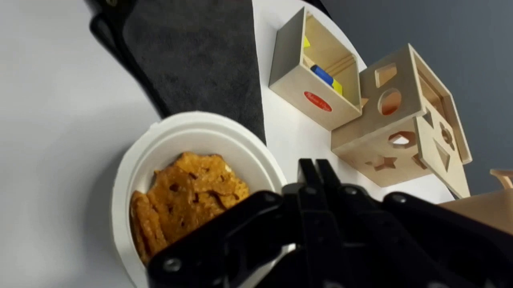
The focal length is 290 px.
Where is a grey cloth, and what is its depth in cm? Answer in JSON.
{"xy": [187, 51], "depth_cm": 32.3}
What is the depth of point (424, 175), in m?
0.459
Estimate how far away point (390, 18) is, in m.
1.401
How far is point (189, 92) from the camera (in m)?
0.306
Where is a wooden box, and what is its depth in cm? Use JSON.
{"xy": [332, 108], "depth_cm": 42.6}
